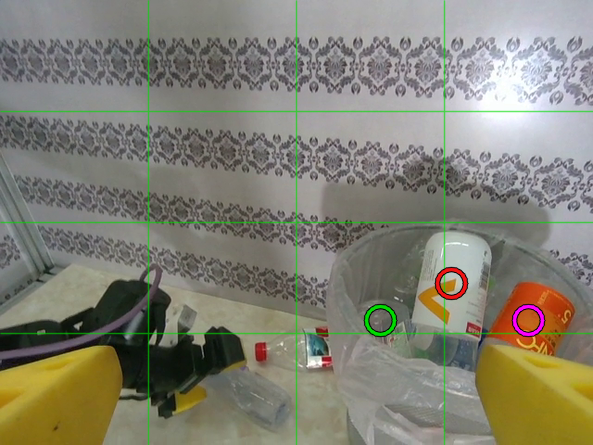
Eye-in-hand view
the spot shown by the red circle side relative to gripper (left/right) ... Right.
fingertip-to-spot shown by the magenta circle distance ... 34.9 centimetres.
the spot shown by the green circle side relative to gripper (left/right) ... Right.
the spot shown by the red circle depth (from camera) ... 35.5 centimetres.
